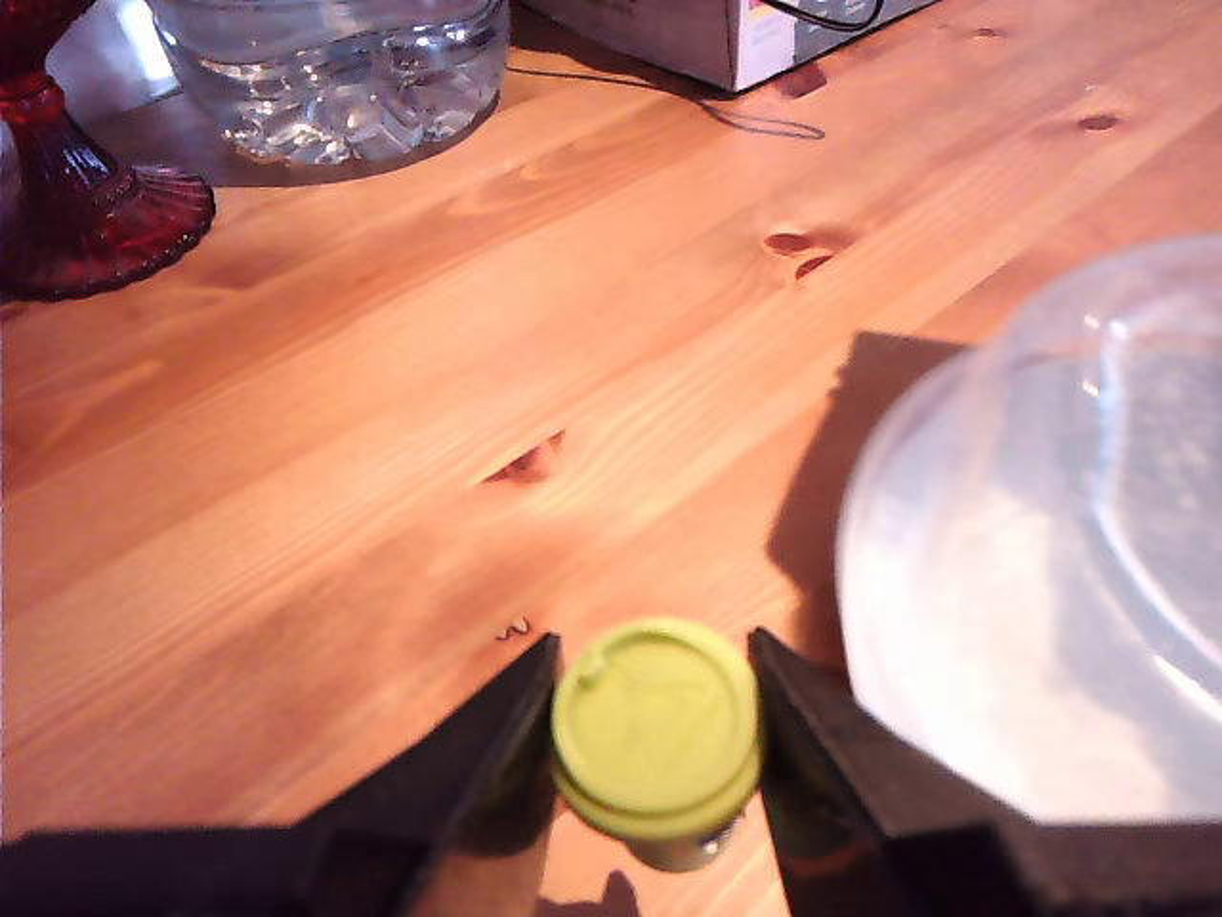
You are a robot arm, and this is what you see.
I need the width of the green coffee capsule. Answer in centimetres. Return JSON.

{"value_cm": 2.8}

